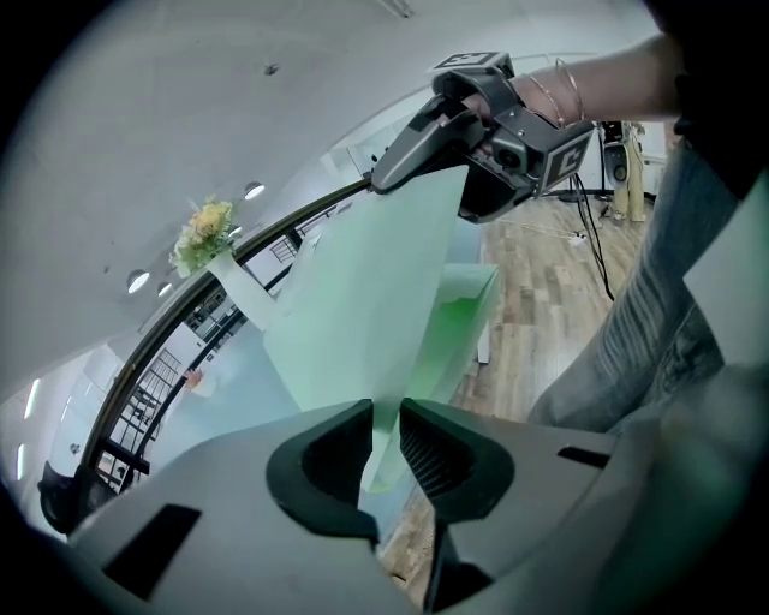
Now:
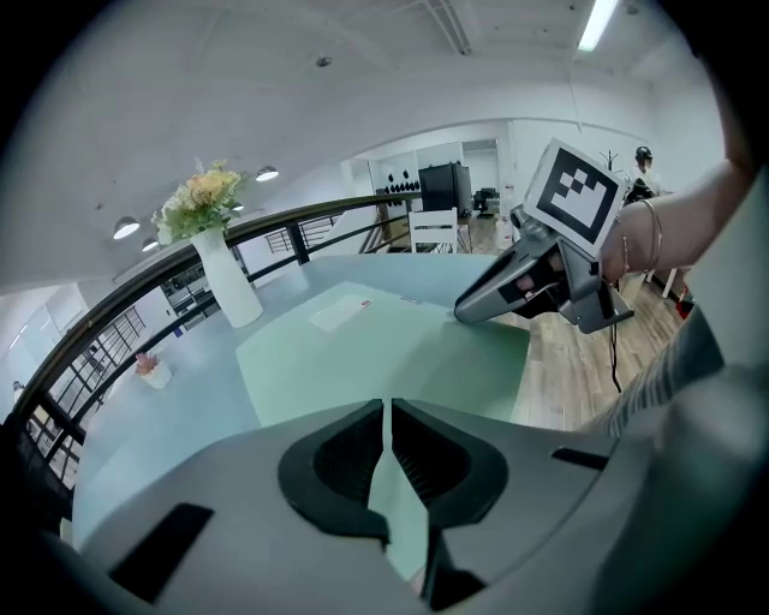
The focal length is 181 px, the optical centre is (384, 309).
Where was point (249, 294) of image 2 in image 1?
[268, 300]
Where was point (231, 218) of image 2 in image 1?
[234, 240]
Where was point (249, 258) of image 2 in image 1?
[259, 272]
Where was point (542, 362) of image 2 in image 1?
[562, 306]
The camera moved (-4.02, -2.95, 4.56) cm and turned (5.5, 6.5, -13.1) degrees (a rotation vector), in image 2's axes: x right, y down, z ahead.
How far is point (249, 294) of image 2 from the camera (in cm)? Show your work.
Same point in image 1: (268, 300)
Lens distortion: too large to triangulate
Estimated depth ~ 38.2 cm
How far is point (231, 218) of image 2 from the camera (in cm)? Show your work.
Same point in image 1: (234, 240)
Lens distortion: too large to triangulate
Estimated depth ~ 32.2 cm
